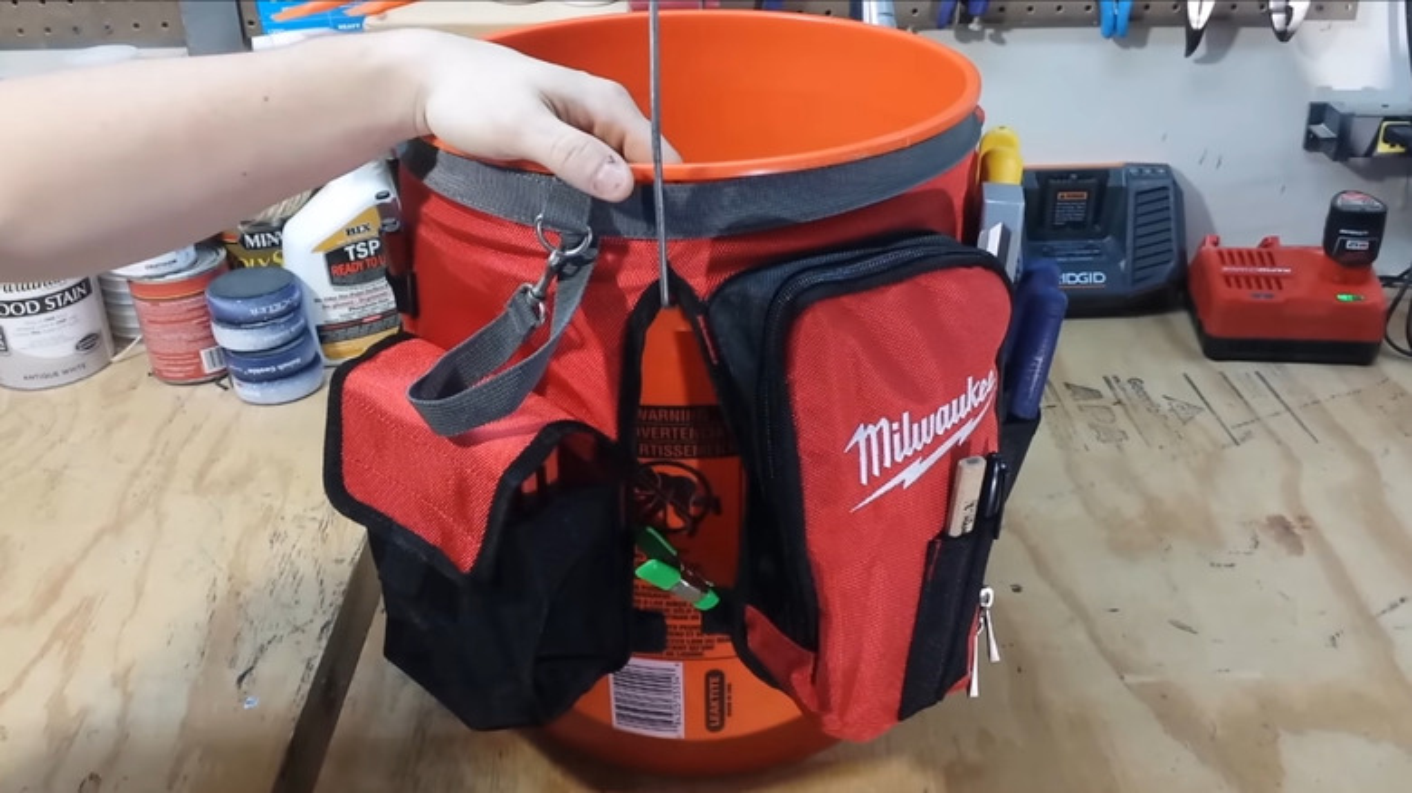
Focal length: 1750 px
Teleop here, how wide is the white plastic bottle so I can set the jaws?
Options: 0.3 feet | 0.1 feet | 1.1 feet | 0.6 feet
0.3 feet

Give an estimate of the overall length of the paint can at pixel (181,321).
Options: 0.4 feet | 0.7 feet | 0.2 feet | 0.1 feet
0.4 feet

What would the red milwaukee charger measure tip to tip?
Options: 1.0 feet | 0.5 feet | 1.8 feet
0.5 feet

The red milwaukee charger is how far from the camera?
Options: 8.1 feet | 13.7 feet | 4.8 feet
4.8 feet

